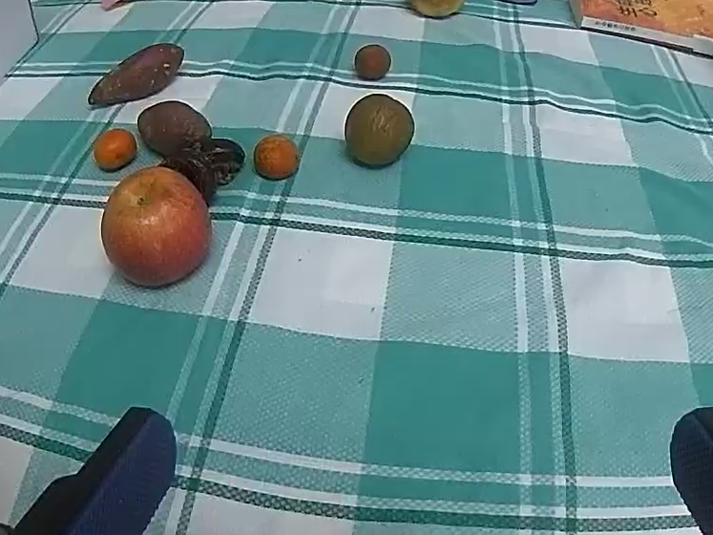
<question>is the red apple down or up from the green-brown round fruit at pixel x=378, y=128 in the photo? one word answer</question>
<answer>down</answer>
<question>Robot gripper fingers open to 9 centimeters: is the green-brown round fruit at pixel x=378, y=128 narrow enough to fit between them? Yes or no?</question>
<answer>yes</answer>
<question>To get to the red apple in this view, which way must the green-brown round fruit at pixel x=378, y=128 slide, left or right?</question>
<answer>left</answer>
